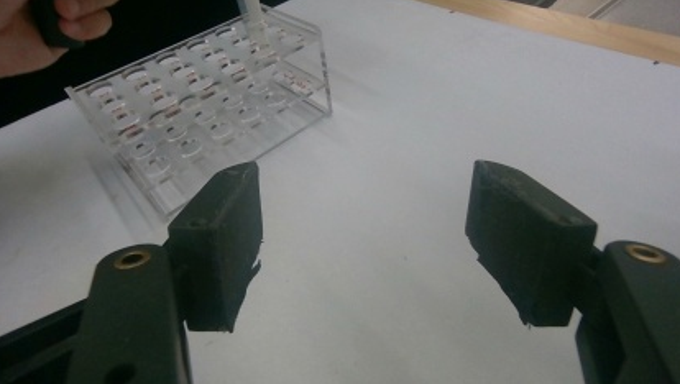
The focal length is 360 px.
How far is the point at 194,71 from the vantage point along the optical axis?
23.3cm

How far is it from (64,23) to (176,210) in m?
0.139

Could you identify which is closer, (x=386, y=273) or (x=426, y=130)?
(x=386, y=273)

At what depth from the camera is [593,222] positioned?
70 mm

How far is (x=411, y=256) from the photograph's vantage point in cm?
20.2

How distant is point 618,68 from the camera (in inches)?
11.64

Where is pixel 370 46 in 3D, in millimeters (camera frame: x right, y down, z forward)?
(31, -150, 367)

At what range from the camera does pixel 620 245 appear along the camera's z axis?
0.069 m

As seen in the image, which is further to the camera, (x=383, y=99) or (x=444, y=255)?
(x=383, y=99)

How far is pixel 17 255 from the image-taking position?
23.4 centimetres

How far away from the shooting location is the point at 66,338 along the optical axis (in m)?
0.061

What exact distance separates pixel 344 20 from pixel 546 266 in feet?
1.340

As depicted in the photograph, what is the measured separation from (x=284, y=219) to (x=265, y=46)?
12.1 cm

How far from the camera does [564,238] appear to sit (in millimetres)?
71

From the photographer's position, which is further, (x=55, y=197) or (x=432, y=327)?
(x=55, y=197)

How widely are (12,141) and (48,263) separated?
0.172 meters

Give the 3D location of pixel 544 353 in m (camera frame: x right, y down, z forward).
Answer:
(0.093, 0.074, 0.162)
